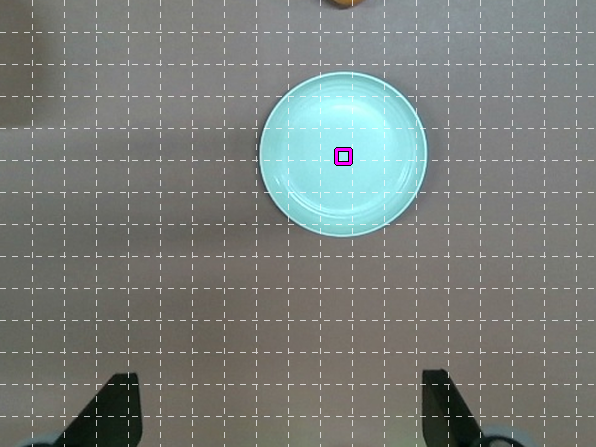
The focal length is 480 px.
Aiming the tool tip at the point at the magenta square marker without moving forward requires 4.0 centimetres to the right and 5.4 centimetres up.
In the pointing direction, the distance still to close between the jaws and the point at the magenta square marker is 43.8 centimetres.
